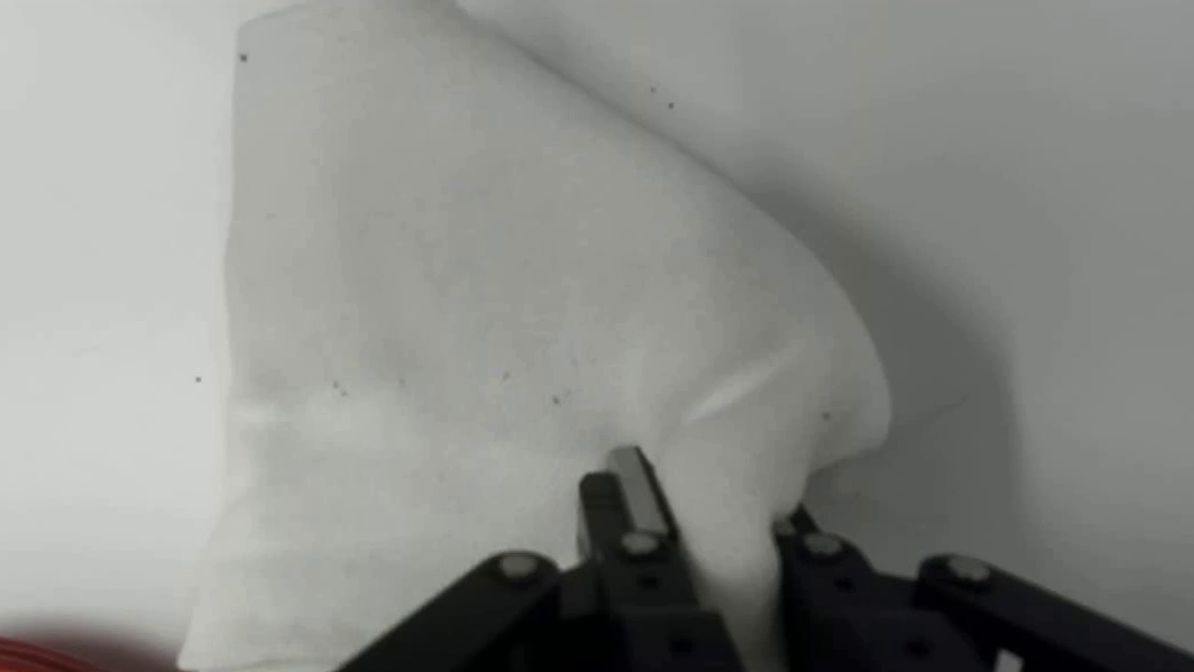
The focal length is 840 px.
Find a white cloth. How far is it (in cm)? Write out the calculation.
Pixel: (518, 296)
Endpoints: (229, 330), (886, 392)
Apparent size = sqrt((886 - 229)^2 + (392 - 330)^2) = 660 px
Actual size: about 15.5 cm
Distance = focal length * actual size / apparent size = 840 * 15.5 / 660 = 19.7 cm
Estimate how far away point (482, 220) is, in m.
0.190
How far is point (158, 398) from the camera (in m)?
0.231
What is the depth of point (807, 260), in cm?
16.6
